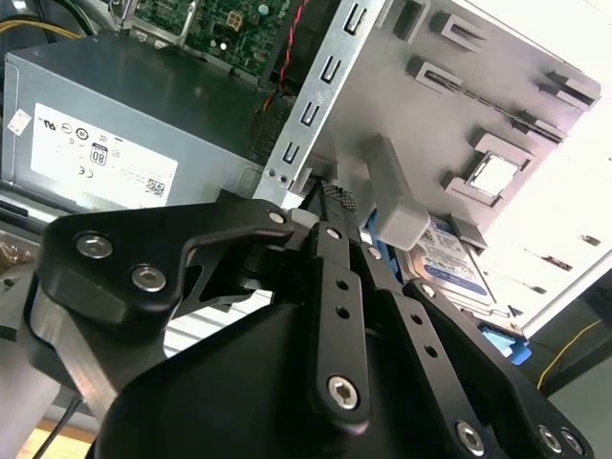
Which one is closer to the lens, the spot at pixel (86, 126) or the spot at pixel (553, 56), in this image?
spot at pixel (86, 126)
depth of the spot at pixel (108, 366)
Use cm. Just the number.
6.4
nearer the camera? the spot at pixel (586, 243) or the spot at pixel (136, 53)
spot at pixel (136, 53)
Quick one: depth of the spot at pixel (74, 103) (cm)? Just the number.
19.6
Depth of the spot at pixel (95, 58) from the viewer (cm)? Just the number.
22.2
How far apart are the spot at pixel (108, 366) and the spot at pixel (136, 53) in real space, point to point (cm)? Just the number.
25.6
